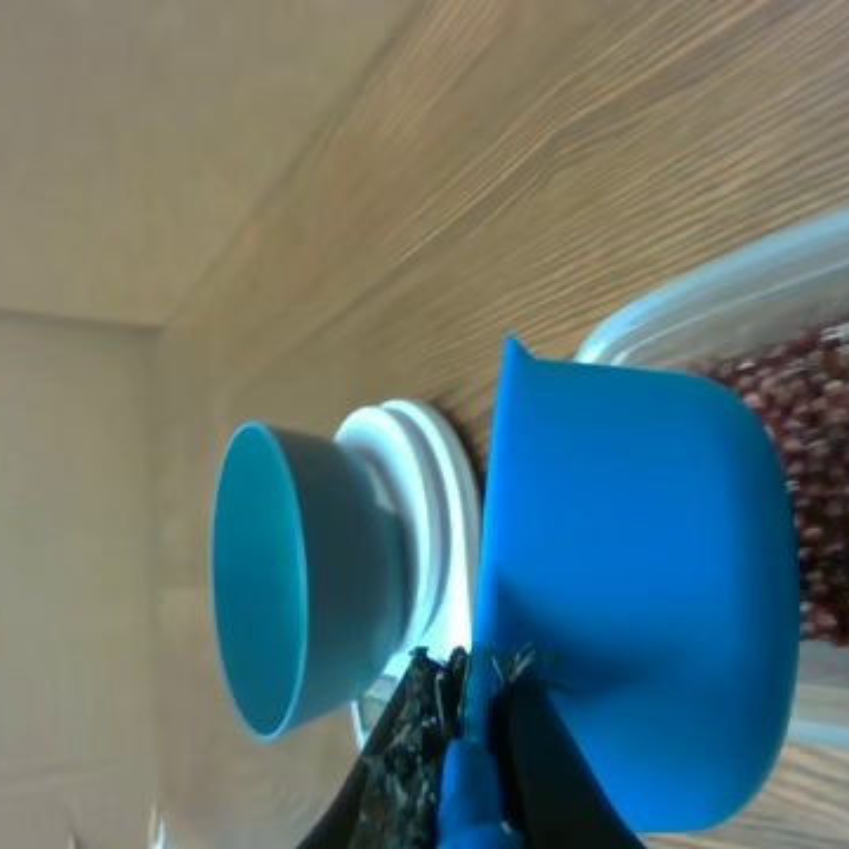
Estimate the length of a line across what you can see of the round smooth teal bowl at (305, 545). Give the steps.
Physical size: about 13.8 cm
Edge pixels: (310, 437), (310, 720)
Size in the image = 720 - 437 = 283 px
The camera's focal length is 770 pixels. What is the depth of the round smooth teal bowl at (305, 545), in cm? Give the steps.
Depth = focal length * physical size / size in the image = 770 * 13.8 / 283 = 37.5 cm
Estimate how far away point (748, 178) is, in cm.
27.7
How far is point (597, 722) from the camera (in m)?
0.102
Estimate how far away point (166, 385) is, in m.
1.089
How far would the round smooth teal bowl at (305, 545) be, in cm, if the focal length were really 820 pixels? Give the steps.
Depth = focal length * physical size / size in the image = 820 * 13.8 / 283 = 40.0 cm
